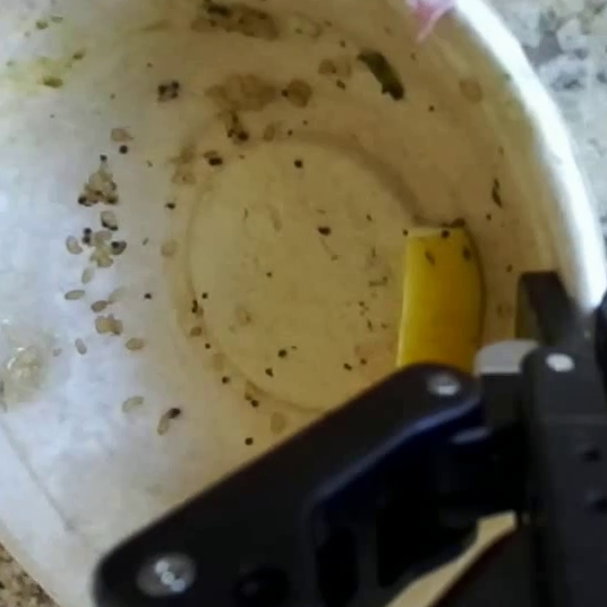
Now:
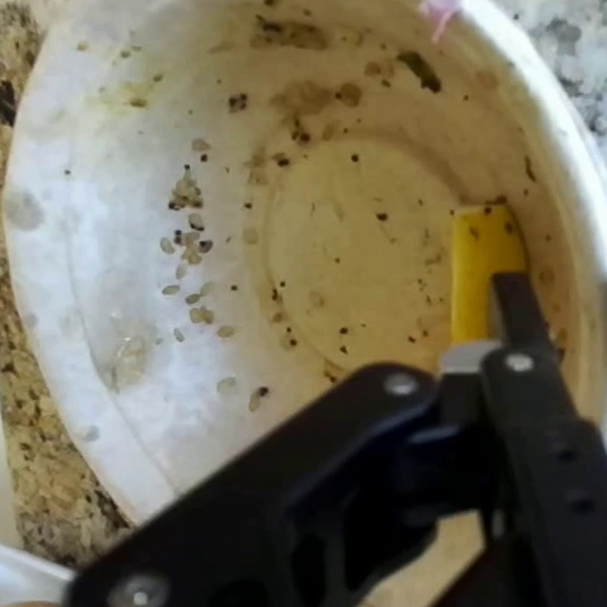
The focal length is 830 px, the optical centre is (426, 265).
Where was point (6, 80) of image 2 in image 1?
out of view
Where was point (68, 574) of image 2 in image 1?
out of view
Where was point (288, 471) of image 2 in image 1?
on the gripper
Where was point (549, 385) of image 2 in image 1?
on the gripper
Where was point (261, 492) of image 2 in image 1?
on the gripper
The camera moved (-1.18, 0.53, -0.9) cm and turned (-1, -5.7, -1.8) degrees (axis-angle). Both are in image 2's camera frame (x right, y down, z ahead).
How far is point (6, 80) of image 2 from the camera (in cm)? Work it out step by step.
Match in image 1: out of view, so can't triangulate
Depth: about 35.1 cm
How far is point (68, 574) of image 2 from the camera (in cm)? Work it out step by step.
Match in image 1: out of view, so can't triangulate
Depth: about 36.7 cm
